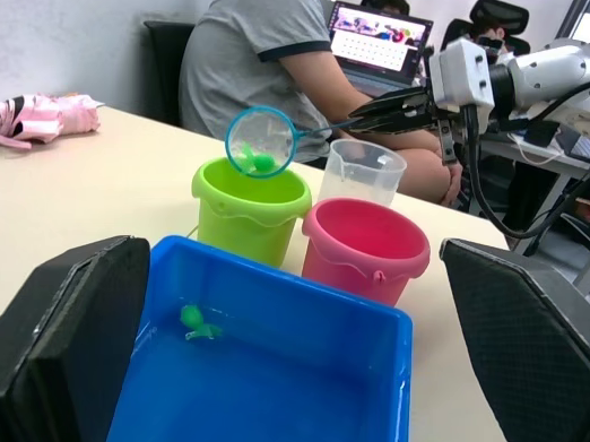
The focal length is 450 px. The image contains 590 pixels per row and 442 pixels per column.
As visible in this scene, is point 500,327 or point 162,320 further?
point 162,320

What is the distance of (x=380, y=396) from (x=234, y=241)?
0.649ft

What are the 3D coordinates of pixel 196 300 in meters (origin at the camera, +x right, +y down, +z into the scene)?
(-0.081, 0.064, 0.358)

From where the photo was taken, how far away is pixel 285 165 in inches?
17.82

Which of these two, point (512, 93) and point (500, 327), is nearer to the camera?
point (500, 327)

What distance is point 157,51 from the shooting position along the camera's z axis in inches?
38.25

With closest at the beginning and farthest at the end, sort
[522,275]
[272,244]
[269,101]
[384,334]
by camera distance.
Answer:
[522,275], [384,334], [272,244], [269,101]

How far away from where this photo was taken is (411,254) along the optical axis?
1.377ft

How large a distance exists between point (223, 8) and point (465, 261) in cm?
100.9

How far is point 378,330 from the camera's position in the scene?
328mm

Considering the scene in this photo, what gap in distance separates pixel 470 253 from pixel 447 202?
867 mm

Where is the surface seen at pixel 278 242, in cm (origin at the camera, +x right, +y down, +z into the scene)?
(-1.7, 2.1, 43.5)

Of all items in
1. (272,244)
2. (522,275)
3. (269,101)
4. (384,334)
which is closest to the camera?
(522,275)

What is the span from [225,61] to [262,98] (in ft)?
0.38

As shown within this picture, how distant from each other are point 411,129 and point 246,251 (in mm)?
192

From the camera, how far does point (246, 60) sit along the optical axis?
97.6 centimetres

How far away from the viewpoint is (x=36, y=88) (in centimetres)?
73.0

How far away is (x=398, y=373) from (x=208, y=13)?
0.94 meters

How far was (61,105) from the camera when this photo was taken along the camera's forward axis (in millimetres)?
658

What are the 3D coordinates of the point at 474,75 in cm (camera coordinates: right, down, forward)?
(14.1, -11.5, 35.5)

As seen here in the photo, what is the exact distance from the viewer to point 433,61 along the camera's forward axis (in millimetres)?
375

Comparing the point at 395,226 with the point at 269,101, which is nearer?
the point at 395,226

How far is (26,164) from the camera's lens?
595 millimetres
